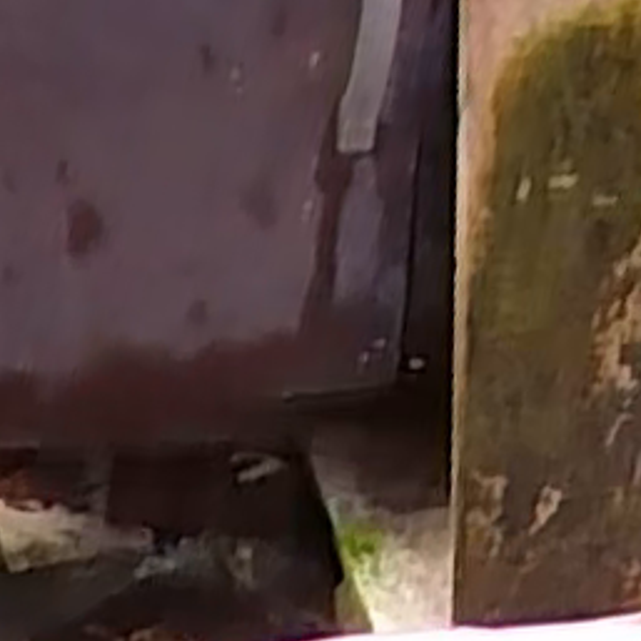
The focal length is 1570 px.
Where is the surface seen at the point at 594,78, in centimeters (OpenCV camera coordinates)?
(11.0, -9.7, 62.3)

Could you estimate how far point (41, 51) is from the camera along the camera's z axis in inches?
22.05

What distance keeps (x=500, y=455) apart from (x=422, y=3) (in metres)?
0.190

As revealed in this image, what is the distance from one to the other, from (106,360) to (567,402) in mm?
191

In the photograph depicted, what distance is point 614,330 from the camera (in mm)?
652

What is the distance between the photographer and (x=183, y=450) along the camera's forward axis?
0.784m

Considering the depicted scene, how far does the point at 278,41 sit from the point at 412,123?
65mm

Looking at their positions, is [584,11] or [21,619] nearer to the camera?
[584,11]

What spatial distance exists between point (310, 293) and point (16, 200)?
12.8 centimetres

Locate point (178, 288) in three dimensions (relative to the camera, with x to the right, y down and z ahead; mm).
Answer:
(-55, -12, 612)

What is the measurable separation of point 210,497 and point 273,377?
0.151 m

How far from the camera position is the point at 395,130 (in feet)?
2.018

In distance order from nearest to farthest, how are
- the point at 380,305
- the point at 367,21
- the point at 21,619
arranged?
the point at 367,21, the point at 380,305, the point at 21,619

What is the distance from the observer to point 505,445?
25.57 inches

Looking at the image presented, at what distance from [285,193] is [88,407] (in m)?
0.130

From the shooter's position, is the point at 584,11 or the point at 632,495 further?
the point at 632,495

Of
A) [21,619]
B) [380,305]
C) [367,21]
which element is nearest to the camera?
[367,21]

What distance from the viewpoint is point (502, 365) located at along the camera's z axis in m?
0.640

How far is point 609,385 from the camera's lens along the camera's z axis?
2.165ft

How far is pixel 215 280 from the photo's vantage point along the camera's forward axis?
614 millimetres

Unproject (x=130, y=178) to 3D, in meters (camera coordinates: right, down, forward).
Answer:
(-0.070, -0.053, 0.587)

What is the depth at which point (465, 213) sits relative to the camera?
618 mm

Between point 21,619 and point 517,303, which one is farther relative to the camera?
point 21,619
